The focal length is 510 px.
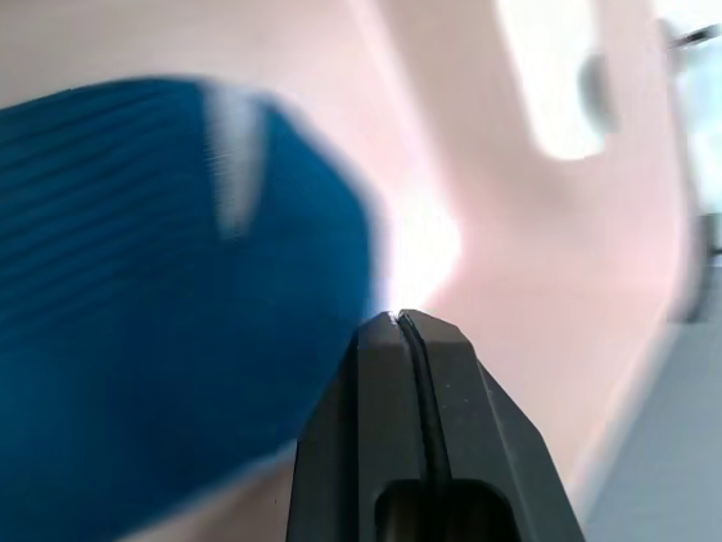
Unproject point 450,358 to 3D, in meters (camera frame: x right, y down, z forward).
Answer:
(0.013, 0.013, 0.073)

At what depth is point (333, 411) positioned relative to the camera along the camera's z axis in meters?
0.067

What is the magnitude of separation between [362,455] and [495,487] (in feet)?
0.051

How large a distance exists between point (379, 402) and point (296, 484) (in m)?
0.015

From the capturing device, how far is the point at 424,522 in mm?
60

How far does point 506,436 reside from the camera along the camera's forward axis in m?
0.064

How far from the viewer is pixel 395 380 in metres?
0.069

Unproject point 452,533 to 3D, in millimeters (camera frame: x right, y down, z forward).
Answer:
(11, 32, 60)

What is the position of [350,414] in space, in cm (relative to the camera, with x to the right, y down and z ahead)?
(-0.2, 1.9, 6.7)

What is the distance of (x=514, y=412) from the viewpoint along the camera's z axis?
0.068m

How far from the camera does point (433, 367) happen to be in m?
0.071

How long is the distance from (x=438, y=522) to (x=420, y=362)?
2.2cm

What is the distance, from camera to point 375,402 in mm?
66

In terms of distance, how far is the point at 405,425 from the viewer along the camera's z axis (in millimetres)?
63

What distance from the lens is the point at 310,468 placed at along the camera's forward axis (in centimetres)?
6.0

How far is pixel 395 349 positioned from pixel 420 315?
0.052 feet
